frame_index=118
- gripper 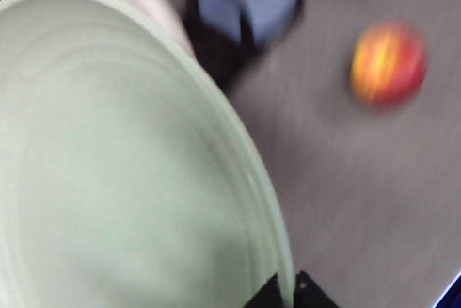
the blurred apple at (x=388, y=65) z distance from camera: 17.2 inches
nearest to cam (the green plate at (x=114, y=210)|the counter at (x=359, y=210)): the green plate
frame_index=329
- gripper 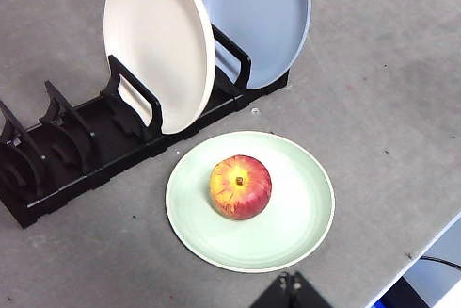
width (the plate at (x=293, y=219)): 7.9 inches
